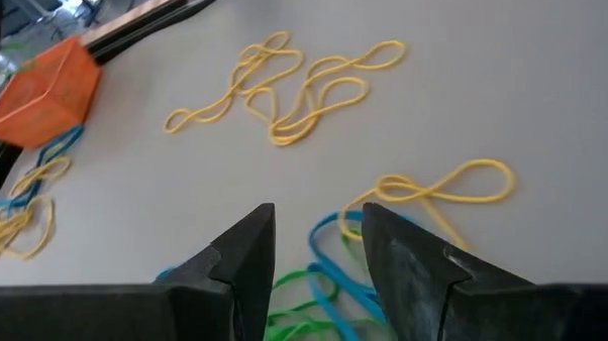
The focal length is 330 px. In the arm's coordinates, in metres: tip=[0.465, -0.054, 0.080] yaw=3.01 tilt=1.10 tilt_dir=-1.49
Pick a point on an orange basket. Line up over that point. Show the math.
Orange basket: at (40, 105)
Where the gripper would land: (367, 292)
Gap right in the image ≈ -0.336 m
Gap up in the image ≈ 0.242 m
Image right, in the arm's axes = (cos(yaw), sin(yaw)) = (cos(3.01), sin(3.01)) = (-0.991, 0.131)
Image up, in the arm's axes = (-sin(yaw), cos(yaw)) = (-0.131, -0.991)
Move = gap right × image right + gap up × image up = -0.336 × (-0.991, 0.131) + 0.242 × (-0.131, -0.991) = (0.301, -0.284) m
Goal = tip + move = (0.465, -0.054) + (0.301, -0.284) = (0.766, -0.338) m
Length of the move = √(0.301² + (-0.284)²) = 0.414 m
Lined up already (within 0.02 m)? 0.414 ≥ 0.02, so no
